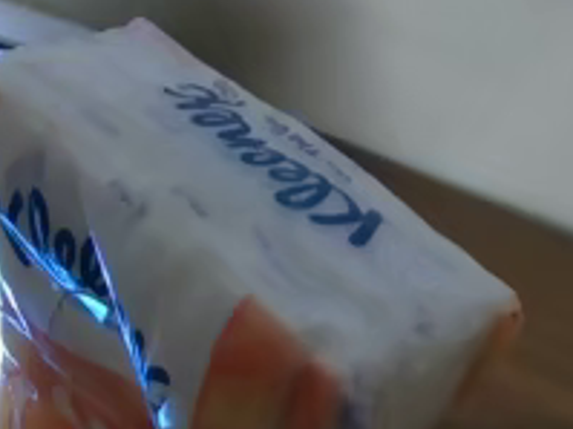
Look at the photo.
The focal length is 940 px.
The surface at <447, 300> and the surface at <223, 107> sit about 3.3 cm from each other.
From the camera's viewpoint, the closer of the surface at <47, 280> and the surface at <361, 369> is the surface at <361, 369>.
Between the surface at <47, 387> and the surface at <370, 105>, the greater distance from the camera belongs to the surface at <370, 105>.
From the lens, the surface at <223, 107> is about 9.7 cm away.
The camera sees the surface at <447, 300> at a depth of 7.8 cm.
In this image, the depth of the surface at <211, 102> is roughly 9.8 cm.
